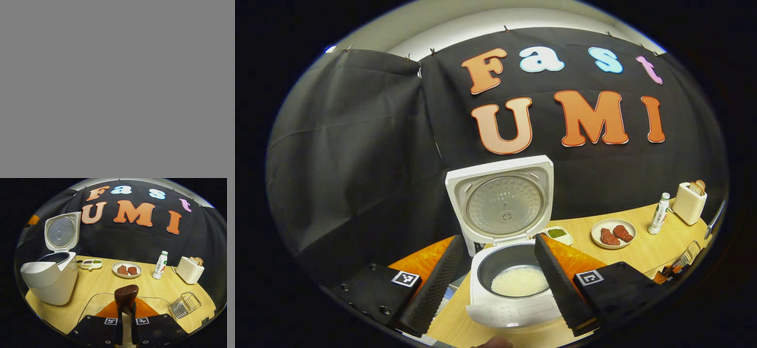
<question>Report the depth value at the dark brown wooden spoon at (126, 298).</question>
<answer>Roughly 82 mm.</answer>
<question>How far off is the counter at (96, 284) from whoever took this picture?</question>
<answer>Roughly 381 mm.</answer>
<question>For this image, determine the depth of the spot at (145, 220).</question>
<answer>Roughly 555 mm.</answer>
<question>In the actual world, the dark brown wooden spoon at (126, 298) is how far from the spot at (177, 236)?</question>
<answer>Roughly 837 mm.</answer>
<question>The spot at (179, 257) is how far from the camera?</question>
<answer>Roughly 604 mm.</answer>
